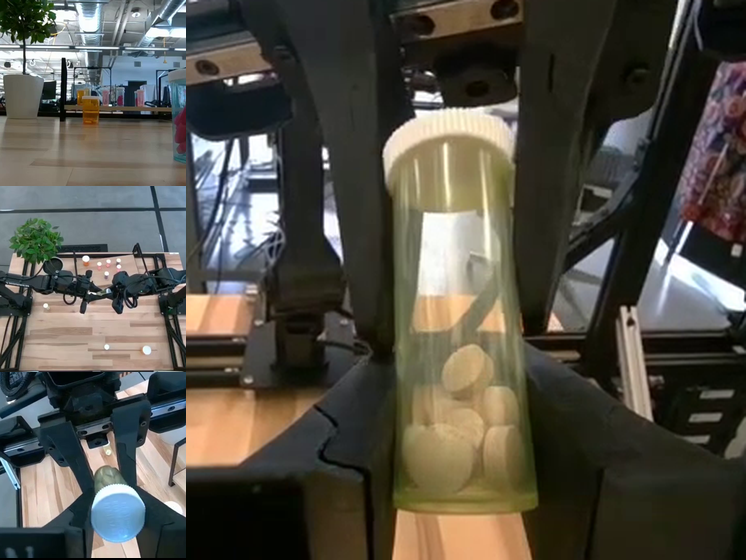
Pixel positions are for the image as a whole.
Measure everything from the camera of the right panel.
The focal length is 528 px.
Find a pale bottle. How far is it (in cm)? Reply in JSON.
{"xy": [459, 315], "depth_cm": 8.3}
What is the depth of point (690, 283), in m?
2.600
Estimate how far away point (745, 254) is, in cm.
247.8
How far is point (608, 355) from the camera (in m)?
0.631
